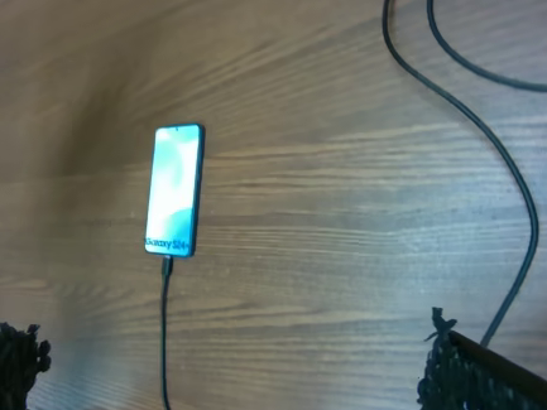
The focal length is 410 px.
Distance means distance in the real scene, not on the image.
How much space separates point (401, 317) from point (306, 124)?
202mm

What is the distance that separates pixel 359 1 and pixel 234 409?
1.415 feet

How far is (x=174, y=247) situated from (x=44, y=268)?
0.28 metres

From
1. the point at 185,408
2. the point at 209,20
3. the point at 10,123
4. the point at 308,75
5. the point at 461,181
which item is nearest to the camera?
the point at 461,181

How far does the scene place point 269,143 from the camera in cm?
43.8

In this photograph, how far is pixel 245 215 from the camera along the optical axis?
1.452ft

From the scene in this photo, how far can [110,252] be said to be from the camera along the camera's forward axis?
539 millimetres

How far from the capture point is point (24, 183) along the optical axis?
0.66m

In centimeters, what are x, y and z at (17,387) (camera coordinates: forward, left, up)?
(8.3, 5.5, -3.9)

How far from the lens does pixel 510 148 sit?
1.101 ft

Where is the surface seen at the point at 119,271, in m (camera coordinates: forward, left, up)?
(0.527, 0.205, -0.089)

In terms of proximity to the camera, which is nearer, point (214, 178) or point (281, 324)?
point (281, 324)

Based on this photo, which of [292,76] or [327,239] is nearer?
[327,239]

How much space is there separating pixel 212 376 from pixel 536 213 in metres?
0.34

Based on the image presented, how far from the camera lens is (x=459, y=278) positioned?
343 millimetres

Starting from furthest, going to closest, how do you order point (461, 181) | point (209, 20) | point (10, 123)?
point (10, 123) > point (209, 20) > point (461, 181)

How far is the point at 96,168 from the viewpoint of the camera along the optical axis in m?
0.57

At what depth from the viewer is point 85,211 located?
1.881 ft

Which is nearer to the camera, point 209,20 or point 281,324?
point 281,324

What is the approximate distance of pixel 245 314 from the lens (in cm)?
43.0

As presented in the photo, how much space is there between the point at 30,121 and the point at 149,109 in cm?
28.9

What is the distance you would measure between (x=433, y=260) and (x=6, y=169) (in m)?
0.71

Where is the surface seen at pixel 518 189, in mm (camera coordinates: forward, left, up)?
(331, -186, 12)
